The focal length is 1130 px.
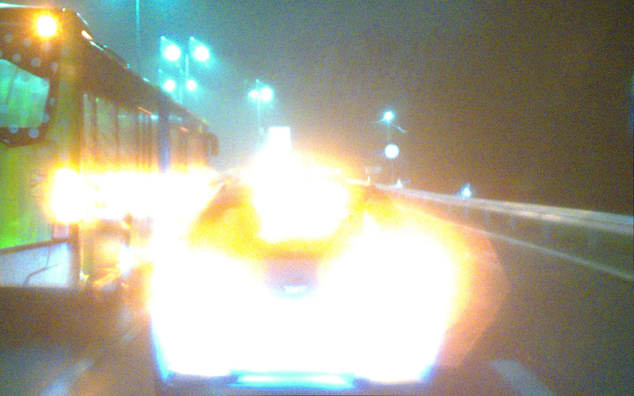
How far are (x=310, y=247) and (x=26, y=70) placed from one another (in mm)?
5086

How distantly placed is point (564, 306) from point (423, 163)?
53749mm

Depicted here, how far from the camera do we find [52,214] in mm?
10516

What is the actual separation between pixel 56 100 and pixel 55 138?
0.36 metres

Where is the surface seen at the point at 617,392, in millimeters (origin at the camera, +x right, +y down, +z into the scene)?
(2192, 1432, 8189)

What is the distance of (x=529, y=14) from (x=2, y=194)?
25441 mm

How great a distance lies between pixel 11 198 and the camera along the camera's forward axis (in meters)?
10.5

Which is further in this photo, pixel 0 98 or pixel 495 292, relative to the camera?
pixel 495 292

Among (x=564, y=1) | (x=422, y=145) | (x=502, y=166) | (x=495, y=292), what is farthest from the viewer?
(x=422, y=145)

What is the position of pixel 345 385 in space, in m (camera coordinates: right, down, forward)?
(0.17, 1.04, 6.17)

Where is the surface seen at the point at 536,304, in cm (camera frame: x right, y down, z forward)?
(266, 132, 1361)

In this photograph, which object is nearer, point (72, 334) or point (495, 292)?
point (72, 334)

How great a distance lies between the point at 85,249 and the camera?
419 inches

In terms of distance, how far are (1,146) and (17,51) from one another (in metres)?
0.88

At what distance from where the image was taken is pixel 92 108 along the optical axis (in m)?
10.7

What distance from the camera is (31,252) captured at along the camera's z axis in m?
10.5

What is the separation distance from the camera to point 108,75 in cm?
1193

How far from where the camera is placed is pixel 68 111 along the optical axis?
34.4 ft

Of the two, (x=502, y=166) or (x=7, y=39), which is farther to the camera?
(x=502, y=166)

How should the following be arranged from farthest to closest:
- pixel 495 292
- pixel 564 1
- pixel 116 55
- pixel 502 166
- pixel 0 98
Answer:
pixel 502 166 > pixel 564 1 > pixel 495 292 > pixel 116 55 > pixel 0 98

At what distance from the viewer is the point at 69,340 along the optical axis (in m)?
10.4

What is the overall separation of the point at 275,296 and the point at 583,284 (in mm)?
10755

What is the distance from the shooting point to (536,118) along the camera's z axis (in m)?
44.8
